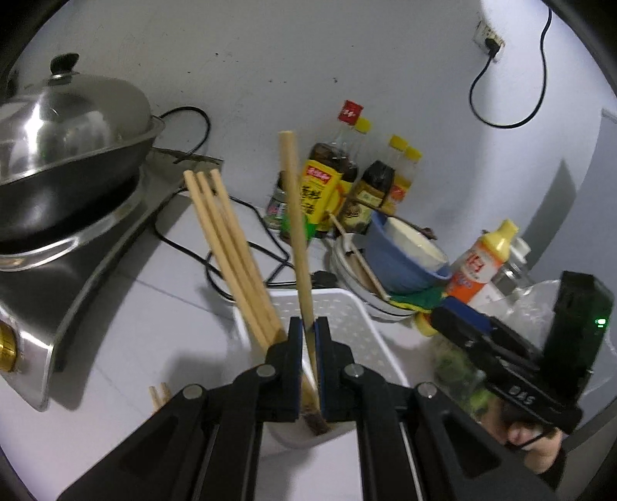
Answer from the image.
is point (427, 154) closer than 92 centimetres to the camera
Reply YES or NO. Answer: YES
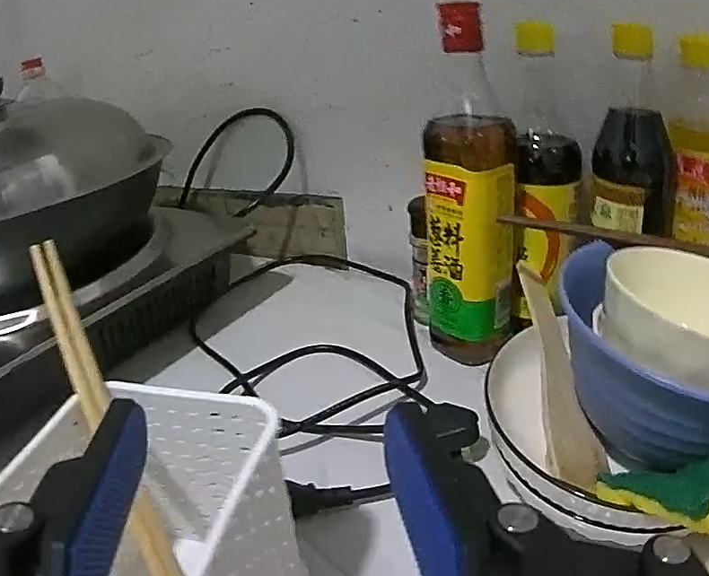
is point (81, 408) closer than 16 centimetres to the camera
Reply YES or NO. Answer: NO
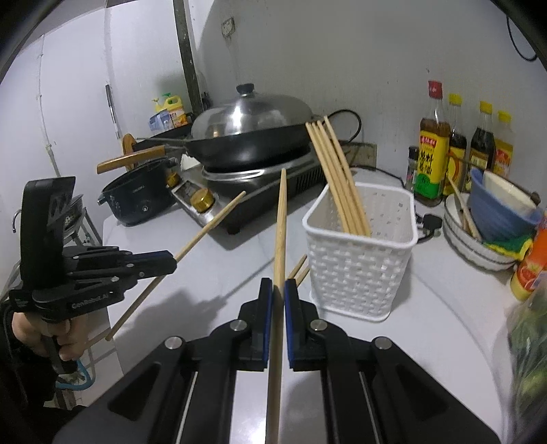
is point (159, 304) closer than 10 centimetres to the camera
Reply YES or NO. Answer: NO
